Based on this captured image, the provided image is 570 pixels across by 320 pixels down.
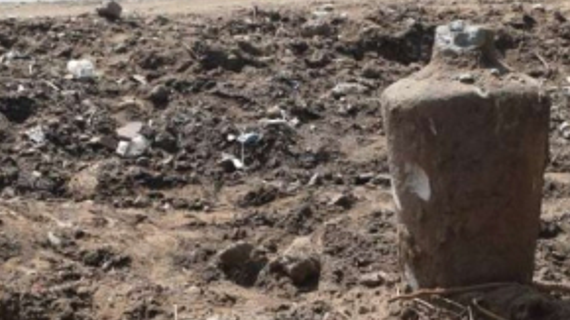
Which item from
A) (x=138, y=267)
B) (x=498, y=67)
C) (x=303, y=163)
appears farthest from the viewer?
(x=303, y=163)

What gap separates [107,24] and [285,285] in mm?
2950

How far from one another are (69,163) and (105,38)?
140 cm

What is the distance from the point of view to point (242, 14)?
800cm

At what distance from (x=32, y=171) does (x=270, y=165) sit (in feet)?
3.59

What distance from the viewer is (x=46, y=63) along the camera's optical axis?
705 centimetres

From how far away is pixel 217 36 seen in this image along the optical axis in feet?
24.5

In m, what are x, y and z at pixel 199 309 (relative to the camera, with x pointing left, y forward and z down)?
(0.31, 4.94, 0.55)

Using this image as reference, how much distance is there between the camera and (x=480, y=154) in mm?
4316

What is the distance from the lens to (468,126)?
4.28 meters

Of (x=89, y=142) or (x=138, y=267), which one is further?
(x=89, y=142)

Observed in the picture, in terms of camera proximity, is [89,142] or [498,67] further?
[89,142]

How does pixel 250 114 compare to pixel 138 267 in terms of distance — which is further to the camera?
pixel 250 114

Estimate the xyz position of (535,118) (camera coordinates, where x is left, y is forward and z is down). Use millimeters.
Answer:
(-818, 4326, -135)

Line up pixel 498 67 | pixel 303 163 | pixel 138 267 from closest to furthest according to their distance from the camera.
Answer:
pixel 498 67 < pixel 138 267 < pixel 303 163

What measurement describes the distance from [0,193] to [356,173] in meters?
1.61

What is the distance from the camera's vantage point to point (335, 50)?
24.7 feet

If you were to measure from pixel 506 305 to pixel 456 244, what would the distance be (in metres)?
0.26

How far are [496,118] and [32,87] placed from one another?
314 cm

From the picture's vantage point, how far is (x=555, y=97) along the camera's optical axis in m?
7.22

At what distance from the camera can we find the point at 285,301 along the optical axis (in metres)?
5.07

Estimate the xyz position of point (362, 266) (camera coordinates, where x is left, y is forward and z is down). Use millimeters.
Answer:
(-306, 5258, 418)

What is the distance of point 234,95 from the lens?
6.87m
